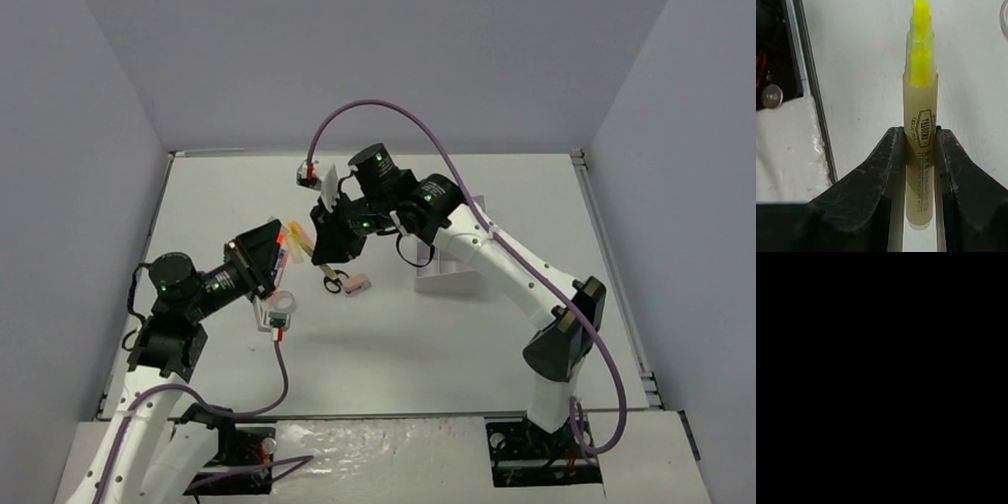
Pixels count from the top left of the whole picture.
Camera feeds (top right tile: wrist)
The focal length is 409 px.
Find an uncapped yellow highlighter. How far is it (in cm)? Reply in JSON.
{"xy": [921, 106], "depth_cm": 12.5}
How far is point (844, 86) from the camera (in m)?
0.466
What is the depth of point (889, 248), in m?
0.083
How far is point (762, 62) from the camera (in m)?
0.489
